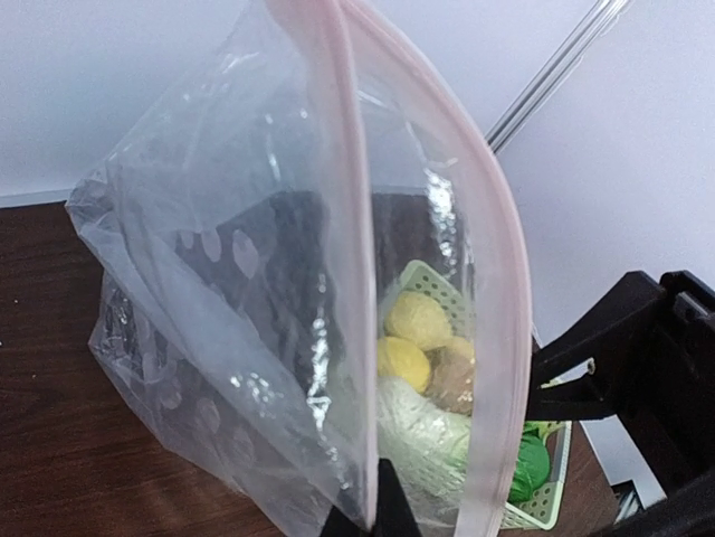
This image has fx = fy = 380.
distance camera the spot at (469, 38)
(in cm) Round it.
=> The spot at (469, 38) sits 46 centimetres from the camera.
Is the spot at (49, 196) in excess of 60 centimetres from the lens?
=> Nope.
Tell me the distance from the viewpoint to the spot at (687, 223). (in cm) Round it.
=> The spot at (687, 223) appears at a camera distance of 43 centimetres.
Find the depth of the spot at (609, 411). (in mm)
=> From where the picture was taken, the spot at (609, 411) is about 140 millimetres away.
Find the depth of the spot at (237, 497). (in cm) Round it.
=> Measured from the camera, the spot at (237, 497) is 28 centimetres away.
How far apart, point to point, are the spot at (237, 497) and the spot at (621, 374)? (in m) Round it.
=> distance from the spot at (237, 497) to the spot at (621, 374) is roughly 0.31 metres
